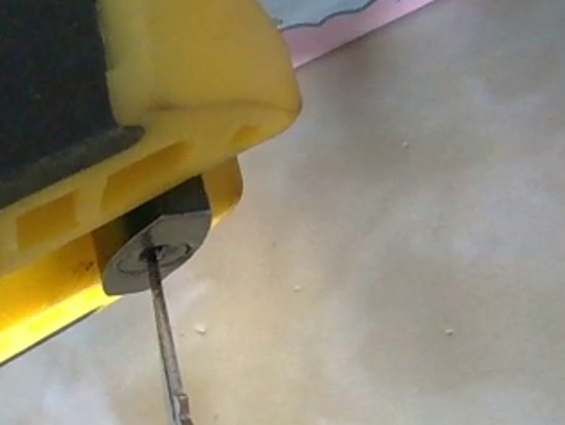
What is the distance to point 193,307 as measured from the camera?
0.145 metres

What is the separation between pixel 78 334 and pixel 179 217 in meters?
0.077

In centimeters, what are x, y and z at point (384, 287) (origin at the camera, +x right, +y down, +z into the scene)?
(1.7, 1.3, 12.6)

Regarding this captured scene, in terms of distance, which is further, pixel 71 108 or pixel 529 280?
pixel 529 280

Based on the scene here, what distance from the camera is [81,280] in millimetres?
108

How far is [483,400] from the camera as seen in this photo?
0.367 ft

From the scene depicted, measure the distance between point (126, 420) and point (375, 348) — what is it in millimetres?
56

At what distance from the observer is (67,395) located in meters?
0.155

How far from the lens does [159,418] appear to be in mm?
140

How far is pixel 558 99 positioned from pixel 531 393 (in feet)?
0.154

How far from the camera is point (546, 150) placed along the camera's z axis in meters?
0.119

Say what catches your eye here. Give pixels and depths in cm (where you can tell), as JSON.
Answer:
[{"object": "key", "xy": [170, 350]}, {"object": "padlock", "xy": [153, 254], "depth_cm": 10.4}]

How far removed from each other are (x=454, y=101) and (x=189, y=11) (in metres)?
0.065

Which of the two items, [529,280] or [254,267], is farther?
[254,267]

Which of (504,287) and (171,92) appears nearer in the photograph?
(171,92)

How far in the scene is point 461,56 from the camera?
0.132 meters

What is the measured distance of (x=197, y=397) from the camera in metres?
0.137

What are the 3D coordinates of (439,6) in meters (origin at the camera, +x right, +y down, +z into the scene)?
(0.029, -0.039, 0.138)
